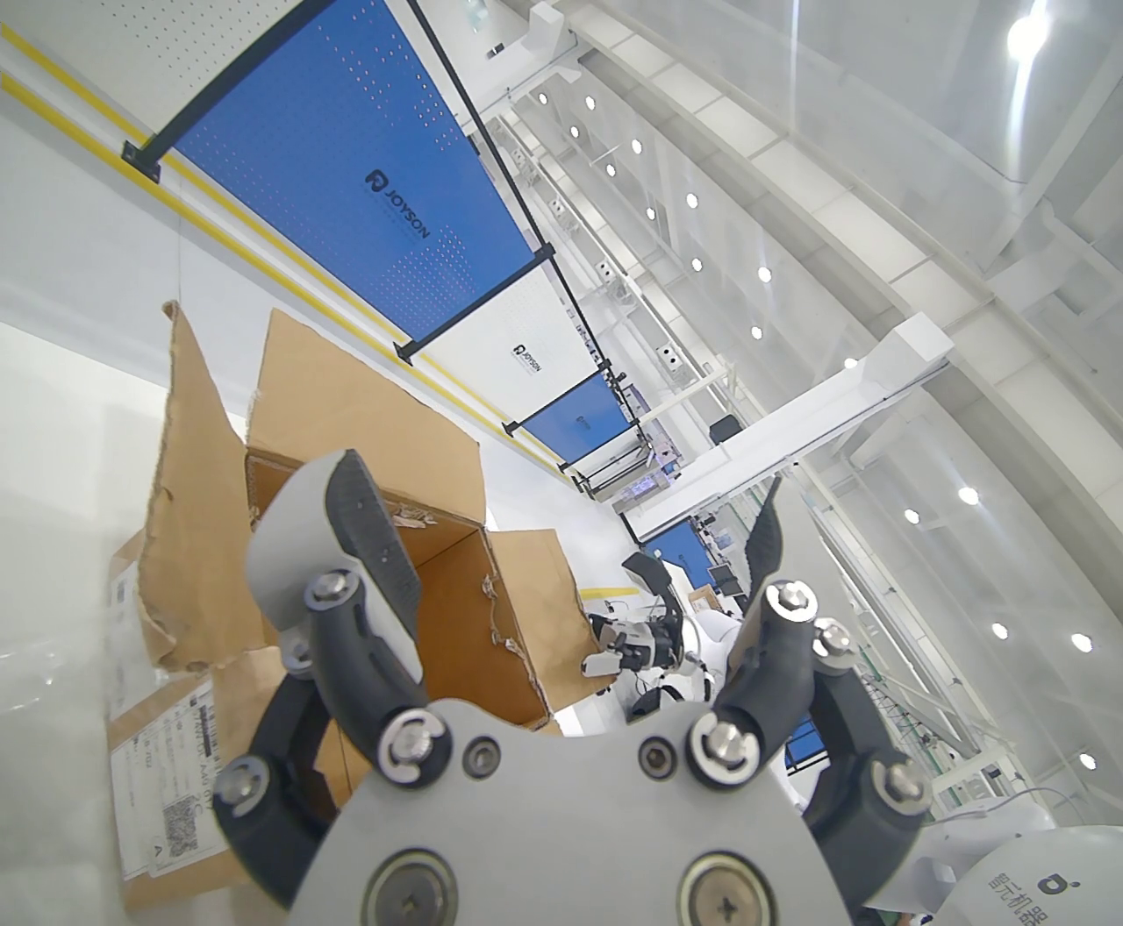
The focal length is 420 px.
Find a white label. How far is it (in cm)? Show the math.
Location: (165, 770)
Endpoints: (160, 716), (175, 869)
Span in pixels = √((175 - 160)² + (869 - 716)²) = 154 px
Real span ≈ 7.9 cm
Distance = focal length · real span / span in pixels = 420 · 7.9 / 154 = 21.5 cm
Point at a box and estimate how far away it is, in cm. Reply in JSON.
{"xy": [504, 637], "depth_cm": 47.3}
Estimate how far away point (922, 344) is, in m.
3.974
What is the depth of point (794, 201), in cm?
487.9
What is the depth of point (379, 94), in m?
1.548
